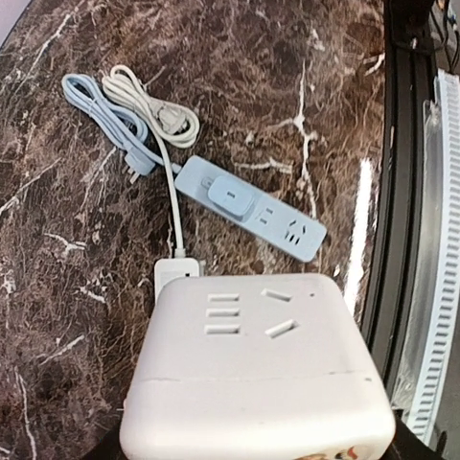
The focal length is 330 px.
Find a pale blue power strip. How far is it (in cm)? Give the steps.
Pixel: (262, 215)
Endpoints: (182, 169), (319, 247)
Apparent span = √((319 − 182)² + (247 − 169)²) = 158 px
Actual span ≈ 17.3 cm
Depth = focal length × actual span / apparent span = 330 × 17.3 / 158 = 36.1 cm
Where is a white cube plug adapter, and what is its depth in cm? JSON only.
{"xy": [255, 369], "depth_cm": 6.4}
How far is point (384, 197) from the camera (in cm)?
37.7
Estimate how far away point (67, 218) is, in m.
0.380
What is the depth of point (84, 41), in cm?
43.5
